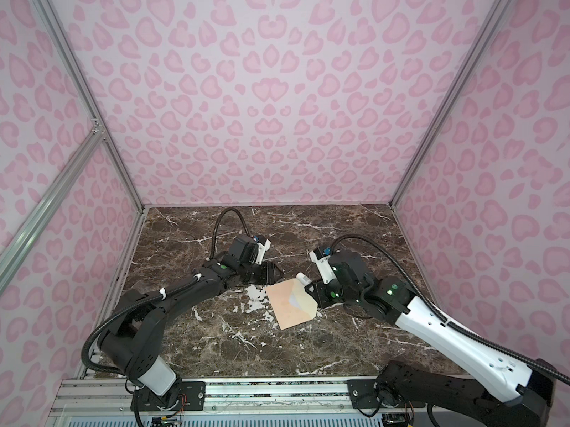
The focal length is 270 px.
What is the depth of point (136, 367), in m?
0.447
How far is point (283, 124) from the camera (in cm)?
98.4
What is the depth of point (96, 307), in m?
0.949
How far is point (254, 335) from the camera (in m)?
0.856
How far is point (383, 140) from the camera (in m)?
1.027
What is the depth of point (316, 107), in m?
0.936
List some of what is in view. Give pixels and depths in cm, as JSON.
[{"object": "aluminium frame diagonal bar", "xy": [86, 149], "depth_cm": 85.4}]
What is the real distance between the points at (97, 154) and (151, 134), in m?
0.206
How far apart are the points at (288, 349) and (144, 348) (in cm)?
52.0
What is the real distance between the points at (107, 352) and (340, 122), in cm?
97.5
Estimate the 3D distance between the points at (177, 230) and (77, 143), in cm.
47.0
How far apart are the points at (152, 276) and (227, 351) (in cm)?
40.0
